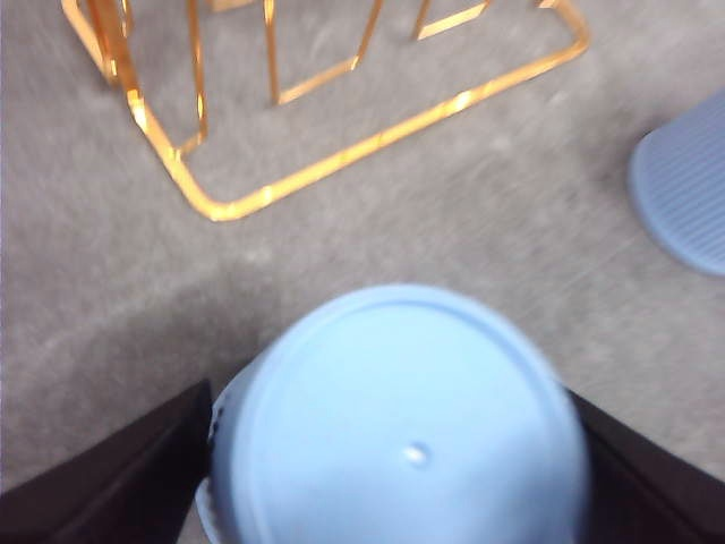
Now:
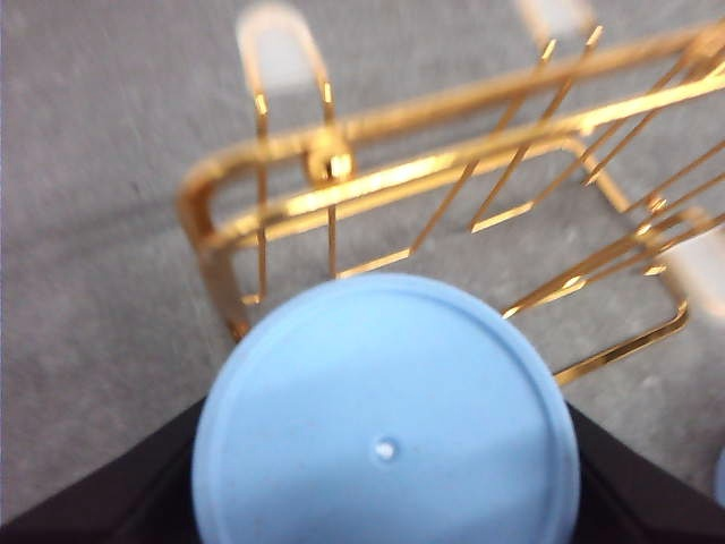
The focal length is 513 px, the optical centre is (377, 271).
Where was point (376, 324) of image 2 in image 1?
moved
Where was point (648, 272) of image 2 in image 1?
[542, 5]
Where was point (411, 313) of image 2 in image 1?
moved
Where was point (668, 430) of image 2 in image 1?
[581, 138]
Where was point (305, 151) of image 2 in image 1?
moved
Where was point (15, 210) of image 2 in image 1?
out of view
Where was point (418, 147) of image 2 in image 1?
out of view
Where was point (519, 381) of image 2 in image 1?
moved
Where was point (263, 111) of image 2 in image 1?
out of view
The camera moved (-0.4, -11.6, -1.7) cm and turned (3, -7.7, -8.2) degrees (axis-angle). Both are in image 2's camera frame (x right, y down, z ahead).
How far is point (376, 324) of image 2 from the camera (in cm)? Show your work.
Match in image 1: it moved, so can't triangulate
Depth ≈ 8.3 cm
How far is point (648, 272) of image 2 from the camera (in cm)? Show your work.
Match in image 1: (542, 5)
Lens distortion: small
Without the rotation = (542, 5) rotated by (-3, 7.7, 8.2) degrees = (653, 56)
Disparity in y = 56 - 272 = -216 px
Pixels from centre = 56 - 271 = -215 px
Depth = (focal length · move down - pixels from centre · move ahead) / disparity = (513 · (-11.6) - (-215) · (-1.7)) / (-216) = (-5950.8 - 365.5) / (-216) = -6316.3 / (-216) = 29.2 cm
